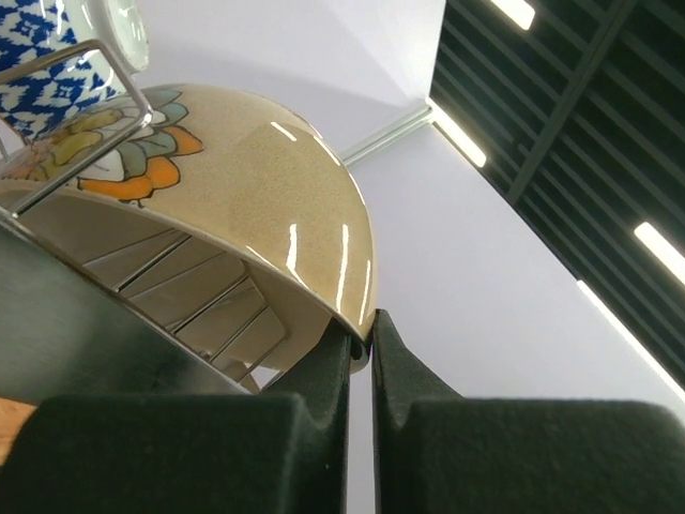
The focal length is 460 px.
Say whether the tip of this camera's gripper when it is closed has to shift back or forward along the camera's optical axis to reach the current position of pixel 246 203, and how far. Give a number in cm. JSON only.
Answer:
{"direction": "back", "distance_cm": 4.4}

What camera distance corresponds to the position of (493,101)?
2.442 metres

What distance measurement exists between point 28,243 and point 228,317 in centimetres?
11.8

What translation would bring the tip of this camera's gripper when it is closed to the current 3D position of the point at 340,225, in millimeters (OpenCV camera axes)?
(-7, -28, -27)

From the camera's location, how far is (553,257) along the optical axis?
3.011ft

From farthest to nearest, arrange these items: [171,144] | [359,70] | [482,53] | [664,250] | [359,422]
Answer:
[482,53], [664,250], [359,70], [171,144], [359,422]

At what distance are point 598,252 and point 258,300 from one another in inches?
102.65

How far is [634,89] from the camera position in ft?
5.623

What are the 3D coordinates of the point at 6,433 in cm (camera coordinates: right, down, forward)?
(-46.4, 24.4, 65.3)

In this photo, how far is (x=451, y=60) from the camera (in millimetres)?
2546

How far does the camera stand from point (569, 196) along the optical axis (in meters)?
2.343

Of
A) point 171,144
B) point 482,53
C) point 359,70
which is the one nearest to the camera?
point 171,144

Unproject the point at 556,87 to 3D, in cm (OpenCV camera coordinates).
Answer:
(96.0, -76.3, 202.8)

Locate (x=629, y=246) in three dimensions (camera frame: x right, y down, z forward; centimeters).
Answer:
(139.9, -5.0, 217.0)

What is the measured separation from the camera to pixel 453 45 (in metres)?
2.466

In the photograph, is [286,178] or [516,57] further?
[516,57]

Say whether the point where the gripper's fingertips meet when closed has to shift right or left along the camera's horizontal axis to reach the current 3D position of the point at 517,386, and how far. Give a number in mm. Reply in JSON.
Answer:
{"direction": "right", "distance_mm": 313}

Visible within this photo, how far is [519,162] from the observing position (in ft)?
8.309

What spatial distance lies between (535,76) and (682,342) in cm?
151.1

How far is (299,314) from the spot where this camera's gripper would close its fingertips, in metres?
0.037

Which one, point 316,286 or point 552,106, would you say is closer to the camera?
point 316,286

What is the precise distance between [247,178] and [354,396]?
57 millimetres

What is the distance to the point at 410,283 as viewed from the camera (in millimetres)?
909

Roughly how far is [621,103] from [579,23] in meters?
0.357

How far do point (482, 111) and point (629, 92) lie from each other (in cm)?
91.4

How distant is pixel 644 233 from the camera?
203.8 cm
